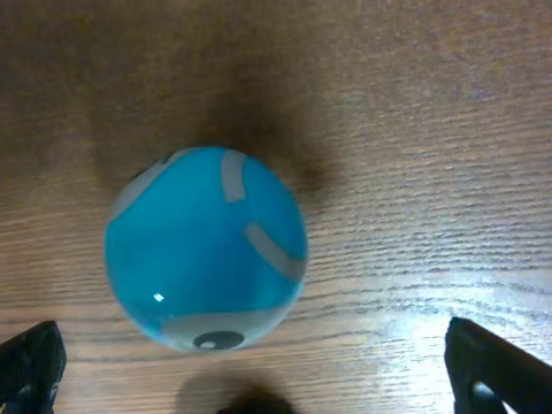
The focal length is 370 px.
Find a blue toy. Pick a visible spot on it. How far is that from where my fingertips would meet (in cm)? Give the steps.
Where the fingertips would meet: at (243, 342), depth ~ 9.5 cm
Blue toy: at (205, 236), depth ~ 8.9 cm
Ahead = object depth - fingertip depth = 8.9 - 9.5 = -0.6 cm
Right of the fingertips ~ -0.9 cm
Down from the fingertips ~ -2.8 cm
Straight-line distance = sqrt(ahead**2 + right**2 + down**2) = sqrt((-0.6)**2 + (-0.9)**2 + (-2.8)**2) = 3.0 cm
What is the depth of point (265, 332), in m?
0.100
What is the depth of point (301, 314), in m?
0.151
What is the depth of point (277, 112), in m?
0.134
